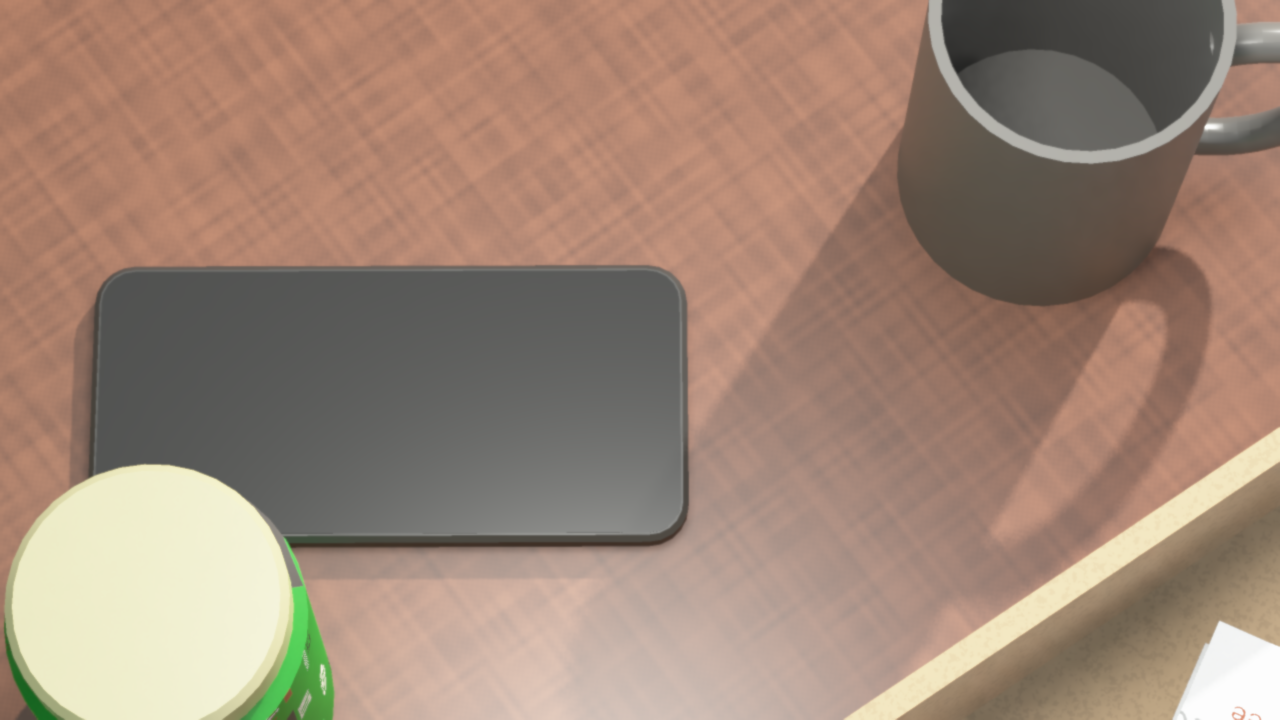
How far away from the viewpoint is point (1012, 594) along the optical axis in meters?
1.019

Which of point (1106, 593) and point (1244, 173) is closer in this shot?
point (1106, 593)

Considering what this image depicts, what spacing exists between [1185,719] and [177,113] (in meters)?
0.308

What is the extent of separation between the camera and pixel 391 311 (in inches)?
40.62

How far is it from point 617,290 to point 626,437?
0.040 metres

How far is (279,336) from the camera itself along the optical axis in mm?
1030

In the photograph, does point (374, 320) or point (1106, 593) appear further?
point (374, 320)

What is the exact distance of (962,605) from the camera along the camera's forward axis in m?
1.019

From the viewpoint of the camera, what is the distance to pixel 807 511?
102.5 cm

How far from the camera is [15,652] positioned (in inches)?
35.33

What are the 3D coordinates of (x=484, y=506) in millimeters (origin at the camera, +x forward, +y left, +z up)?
(1017, 40, -37)

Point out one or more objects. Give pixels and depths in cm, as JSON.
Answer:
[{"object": "phone", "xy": [407, 398], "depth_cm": 102.5}]

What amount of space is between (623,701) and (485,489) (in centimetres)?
6.4

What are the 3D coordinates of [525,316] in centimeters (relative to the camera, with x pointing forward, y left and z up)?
(103.2, 3.0, 1.1)

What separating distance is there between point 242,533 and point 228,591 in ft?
0.045

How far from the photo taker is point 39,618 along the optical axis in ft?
2.947

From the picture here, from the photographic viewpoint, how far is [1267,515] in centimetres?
102.3
